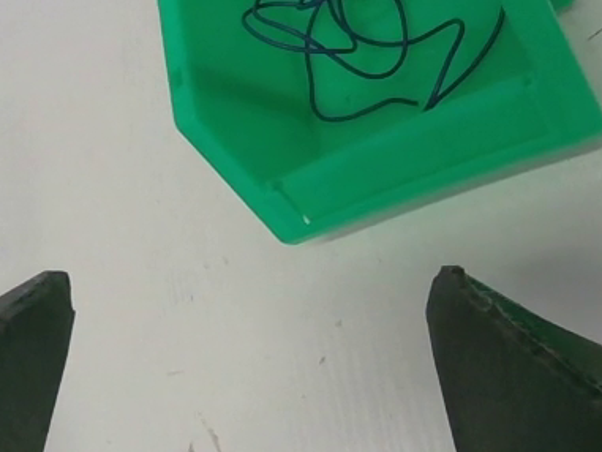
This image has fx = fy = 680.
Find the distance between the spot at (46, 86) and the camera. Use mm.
414 millimetres.
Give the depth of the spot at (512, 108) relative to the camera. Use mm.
204 millimetres.
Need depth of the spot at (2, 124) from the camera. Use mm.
438 millimetres.
